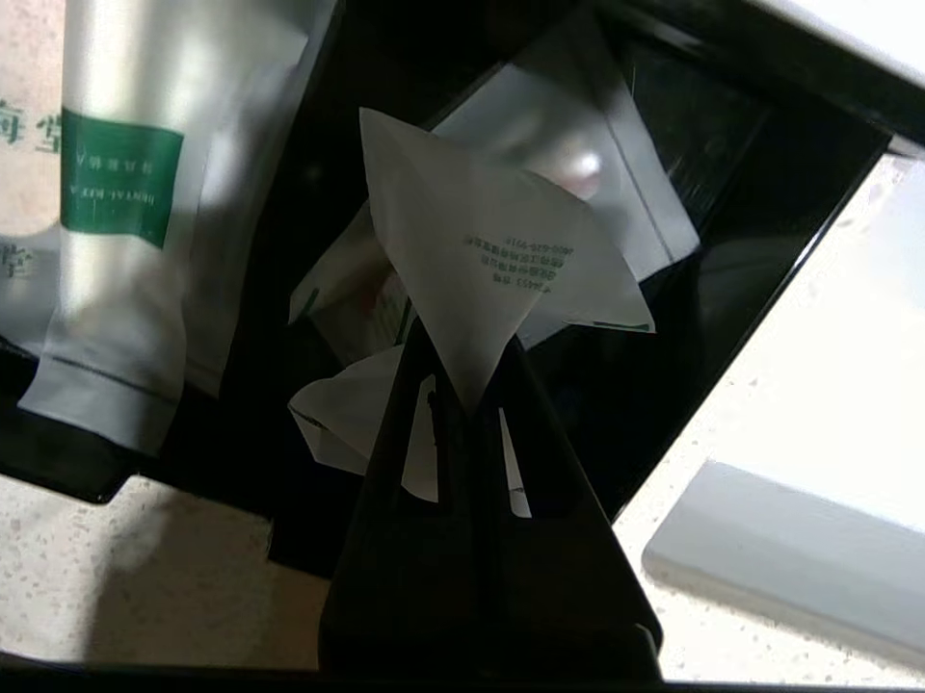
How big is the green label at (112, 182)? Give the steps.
True size ≈ 2.7 cm
Edges: (103, 233), (124, 123)
Apparent size = √((124 − 103)² + (233 − 123)²) = 112 px
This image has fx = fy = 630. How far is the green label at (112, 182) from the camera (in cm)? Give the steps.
Distance from the camera = focal length × true size ÷ apparent size = 630 × 2.7 ÷ 112 = 15.2 cm
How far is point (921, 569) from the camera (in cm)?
33.5
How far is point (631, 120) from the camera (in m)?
0.14
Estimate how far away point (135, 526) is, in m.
0.22
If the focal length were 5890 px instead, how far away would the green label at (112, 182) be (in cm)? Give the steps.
Distance from the camera = focal length × true size ÷ apparent size = 5890 × 2.7 ÷ 112 = 142.0 cm
